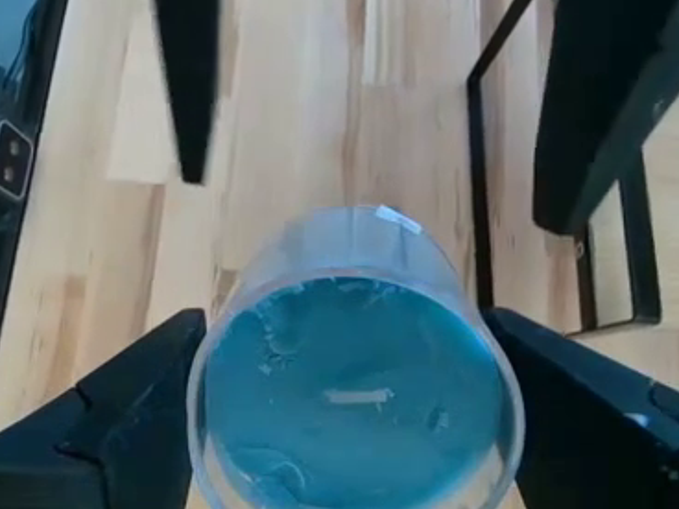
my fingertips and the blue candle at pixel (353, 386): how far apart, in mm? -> ~18 millimeters.
